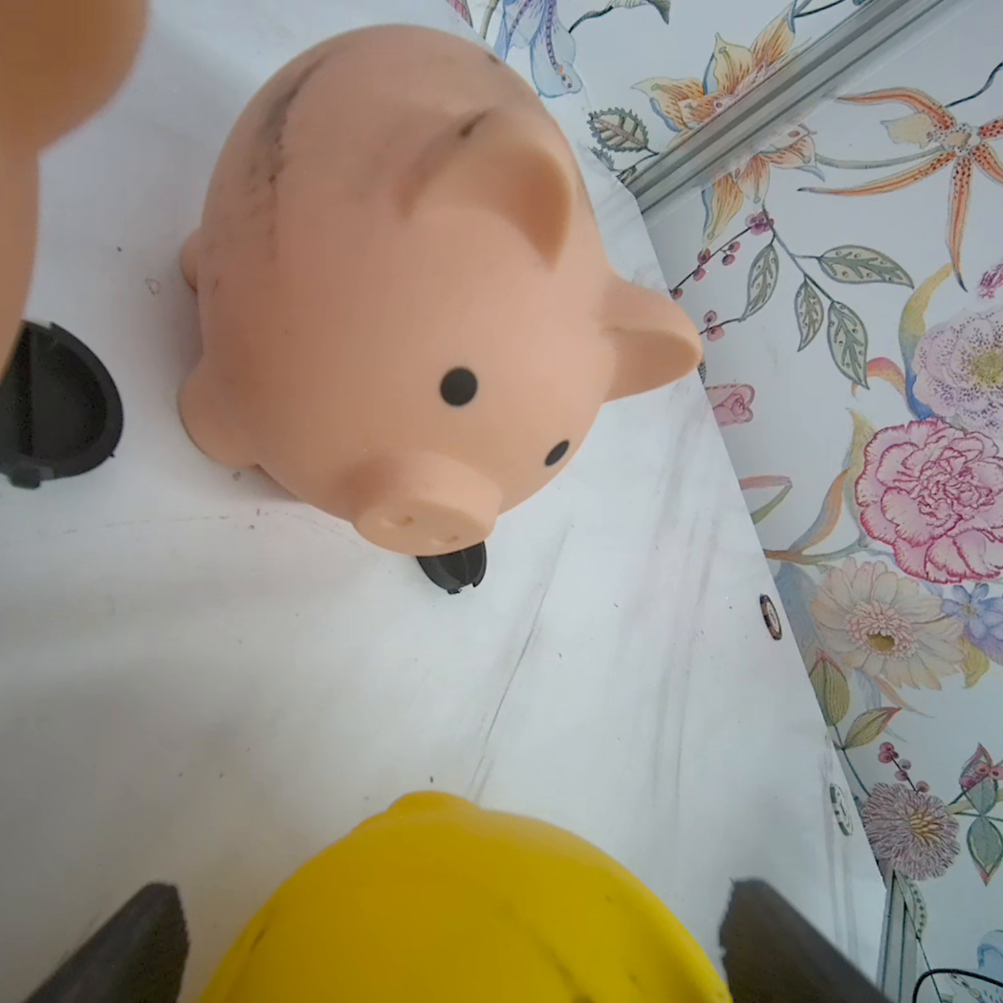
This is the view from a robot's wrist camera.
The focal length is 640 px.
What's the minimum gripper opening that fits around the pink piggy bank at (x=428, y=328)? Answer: 10.7cm
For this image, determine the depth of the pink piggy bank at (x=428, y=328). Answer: 12.2cm
